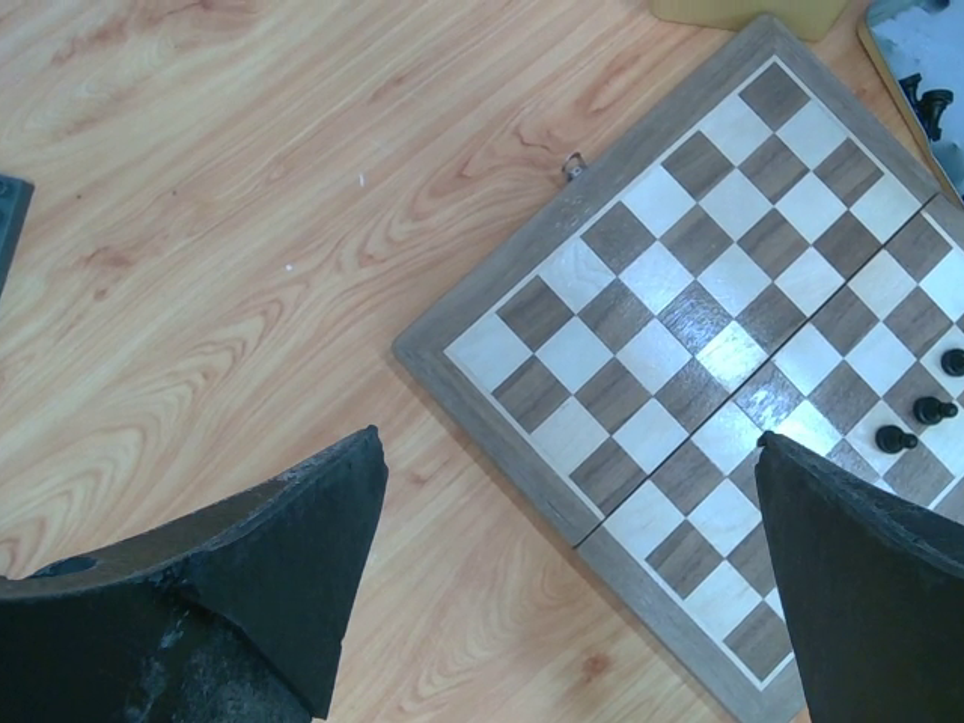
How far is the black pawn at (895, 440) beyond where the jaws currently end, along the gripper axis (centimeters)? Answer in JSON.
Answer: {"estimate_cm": 10.8}
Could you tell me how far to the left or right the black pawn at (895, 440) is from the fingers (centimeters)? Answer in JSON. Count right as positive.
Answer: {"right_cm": 17.2}
